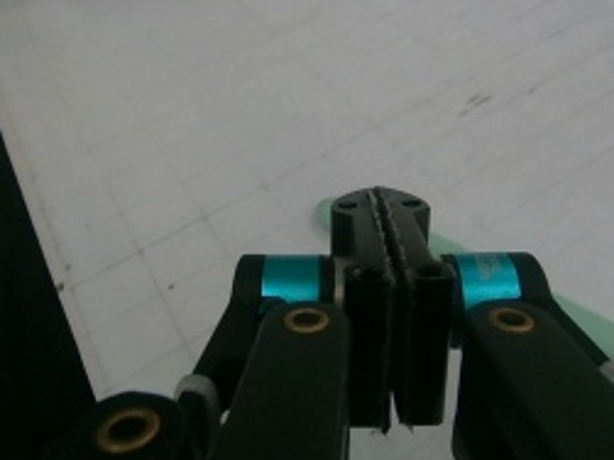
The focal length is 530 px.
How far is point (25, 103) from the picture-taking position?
0.226 m

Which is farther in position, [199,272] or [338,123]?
[338,123]

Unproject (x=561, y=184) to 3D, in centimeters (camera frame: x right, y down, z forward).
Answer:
(8.2, -1.5, 16.9)

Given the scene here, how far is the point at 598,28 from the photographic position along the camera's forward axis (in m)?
0.214

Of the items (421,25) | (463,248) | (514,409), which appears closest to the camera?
(514,409)

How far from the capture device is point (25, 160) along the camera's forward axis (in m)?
0.205

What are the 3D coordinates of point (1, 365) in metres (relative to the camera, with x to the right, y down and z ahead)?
(-0.157, 0.070, 0.278)

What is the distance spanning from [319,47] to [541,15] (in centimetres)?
9.7

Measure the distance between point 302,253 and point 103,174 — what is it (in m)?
0.083

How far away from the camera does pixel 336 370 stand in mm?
60

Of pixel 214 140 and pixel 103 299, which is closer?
pixel 103 299

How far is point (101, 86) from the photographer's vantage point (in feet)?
0.745

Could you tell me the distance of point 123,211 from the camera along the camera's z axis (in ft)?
0.602

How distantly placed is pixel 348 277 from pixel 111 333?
0.103 metres

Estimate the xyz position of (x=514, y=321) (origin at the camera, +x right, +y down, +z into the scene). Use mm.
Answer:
(28, 12, 70)

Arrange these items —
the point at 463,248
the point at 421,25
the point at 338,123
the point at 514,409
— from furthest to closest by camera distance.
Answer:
the point at 421,25 > the point at 338,123 > the point at 463,248 > the point at 514,409

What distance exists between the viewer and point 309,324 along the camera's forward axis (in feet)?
0.226

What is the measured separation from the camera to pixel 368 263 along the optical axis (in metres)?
0.080

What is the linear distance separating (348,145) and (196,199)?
57 mm

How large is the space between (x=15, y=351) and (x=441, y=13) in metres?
0.270

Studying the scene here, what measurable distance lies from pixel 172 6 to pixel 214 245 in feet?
0.495

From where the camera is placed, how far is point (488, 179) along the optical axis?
17.4cm

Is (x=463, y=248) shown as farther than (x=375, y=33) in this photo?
No
